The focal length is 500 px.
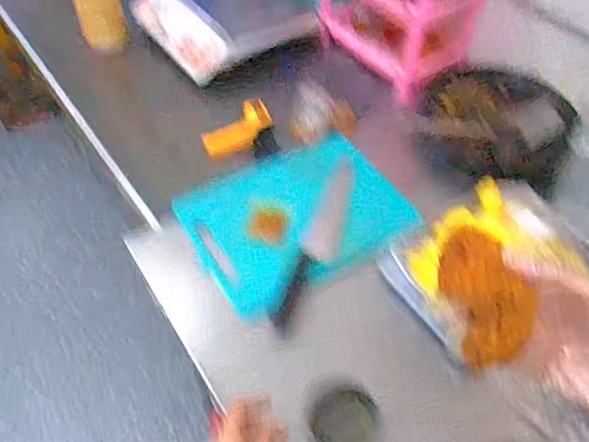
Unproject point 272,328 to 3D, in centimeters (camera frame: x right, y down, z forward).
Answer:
(-3.0, 14.8, 69.1)

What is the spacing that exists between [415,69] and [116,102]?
65.2 centimetres

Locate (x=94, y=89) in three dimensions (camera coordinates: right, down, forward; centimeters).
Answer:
(-43.9, -28.8, 110.8)

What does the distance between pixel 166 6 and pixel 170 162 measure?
1.116 feet

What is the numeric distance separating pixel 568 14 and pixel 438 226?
1.399 feet

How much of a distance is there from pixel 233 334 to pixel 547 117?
2.081 ft

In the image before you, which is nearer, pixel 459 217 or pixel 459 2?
pixel 459 217

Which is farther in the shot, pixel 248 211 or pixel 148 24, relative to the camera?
pixel 148 24

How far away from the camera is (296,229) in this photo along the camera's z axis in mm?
767

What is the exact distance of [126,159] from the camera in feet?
3.783

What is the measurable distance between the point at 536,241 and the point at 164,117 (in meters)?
0.830

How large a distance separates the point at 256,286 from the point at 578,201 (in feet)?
1.737

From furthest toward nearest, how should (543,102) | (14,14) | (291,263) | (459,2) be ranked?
(14,14) > (459,2) > (543,102) > (291,263)

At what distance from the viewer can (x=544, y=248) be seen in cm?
69.1

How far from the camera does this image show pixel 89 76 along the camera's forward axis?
1.100 metres

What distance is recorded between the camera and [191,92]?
1139 millimetres

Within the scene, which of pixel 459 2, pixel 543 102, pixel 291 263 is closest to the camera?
pixel 291 263

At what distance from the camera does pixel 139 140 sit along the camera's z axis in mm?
1154

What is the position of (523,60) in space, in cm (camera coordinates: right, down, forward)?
(42.7, -29.8, 92.1)

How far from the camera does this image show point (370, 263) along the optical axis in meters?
0.718

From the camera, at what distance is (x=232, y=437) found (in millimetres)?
418

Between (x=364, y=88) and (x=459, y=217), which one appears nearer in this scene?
(x=459, y=217)

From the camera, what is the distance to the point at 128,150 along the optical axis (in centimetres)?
115.2
